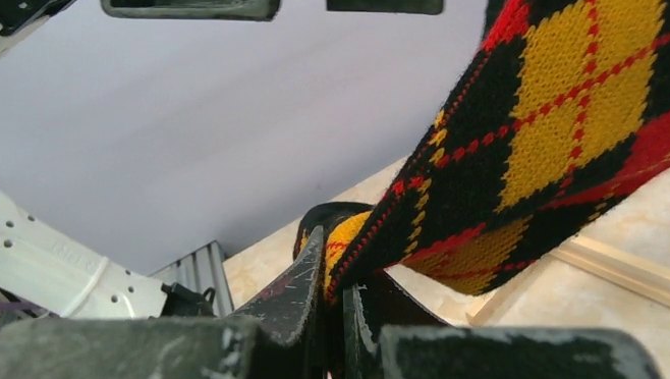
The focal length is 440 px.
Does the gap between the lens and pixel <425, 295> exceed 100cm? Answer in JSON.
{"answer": false}

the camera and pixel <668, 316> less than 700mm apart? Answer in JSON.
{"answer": true}

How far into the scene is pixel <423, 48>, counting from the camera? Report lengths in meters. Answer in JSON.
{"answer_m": 0.784}

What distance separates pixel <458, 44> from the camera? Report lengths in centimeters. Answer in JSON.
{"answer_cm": 80.4}

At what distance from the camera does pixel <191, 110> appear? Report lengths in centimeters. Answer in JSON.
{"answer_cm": 69.7}

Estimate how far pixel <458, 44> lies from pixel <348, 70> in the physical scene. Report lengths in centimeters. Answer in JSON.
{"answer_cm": 22.3}

